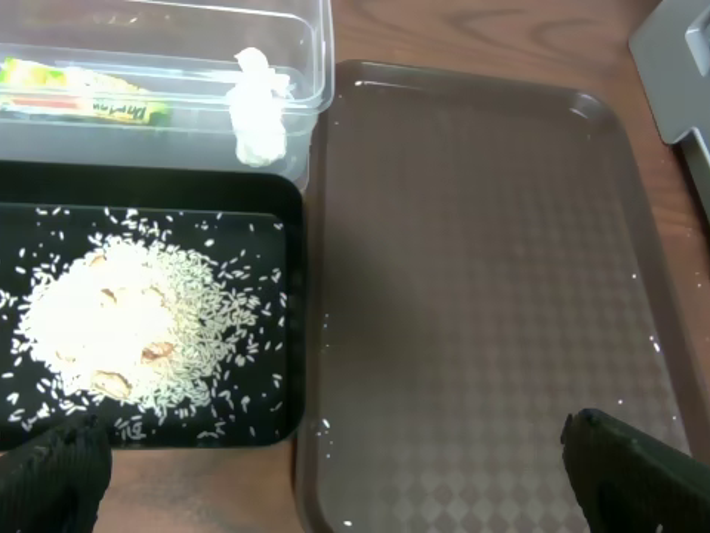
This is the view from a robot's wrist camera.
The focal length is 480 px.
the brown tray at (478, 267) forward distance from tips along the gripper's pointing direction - 0.274 m
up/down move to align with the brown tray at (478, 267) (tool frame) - Down: 0.097 m
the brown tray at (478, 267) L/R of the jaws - Right
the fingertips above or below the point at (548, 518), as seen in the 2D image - Above
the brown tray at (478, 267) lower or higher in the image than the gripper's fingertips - Higher
